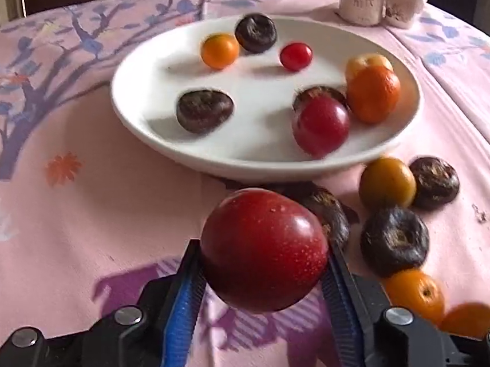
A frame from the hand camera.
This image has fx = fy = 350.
Suppose the picture is mirrored top-to-bottom. Is the dark red plum then to the right or left of the yellow-orange fruit at column 387, row 182?

left

If the image is cropped to the columns between its right edge and the dark red plum's center, is the yellow-orange fruit at column 387, row 182's center inside the crop?

yes

